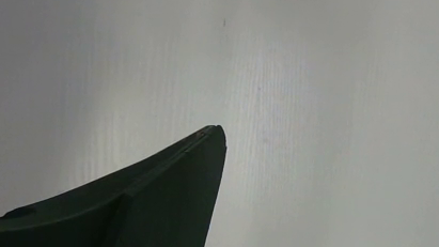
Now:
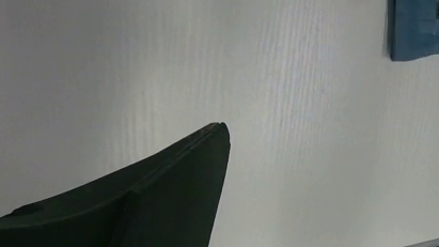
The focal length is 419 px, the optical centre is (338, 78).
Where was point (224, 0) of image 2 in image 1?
[176, 67]
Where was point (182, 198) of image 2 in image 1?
on the gripper
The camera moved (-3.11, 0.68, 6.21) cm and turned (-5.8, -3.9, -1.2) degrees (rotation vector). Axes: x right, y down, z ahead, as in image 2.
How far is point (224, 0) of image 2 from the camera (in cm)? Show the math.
Same point in image 1: (176, 67)
Lens distortion: small
Corrected for the turn = (176, 67) rotated by (5.8, 3.9, 1.2) degrees = (208, 22)
Disparity in y = 22 - 0 = 22 px
Pixels from centre = 22 - 78 = -56 px
Depth = (focal length * move down - pixels from centre * move ahead) / disparity = (419 * 0.68 - (-56) * 6.21) / 22 = (284.92 - (-347.76)) / 22 = 632.68 / 22 = 28.8 cm
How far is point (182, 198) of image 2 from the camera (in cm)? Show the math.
Same point in image 1: it moves with the camera, so can't triangulate
Estimated depth ≈ 10.6 cm
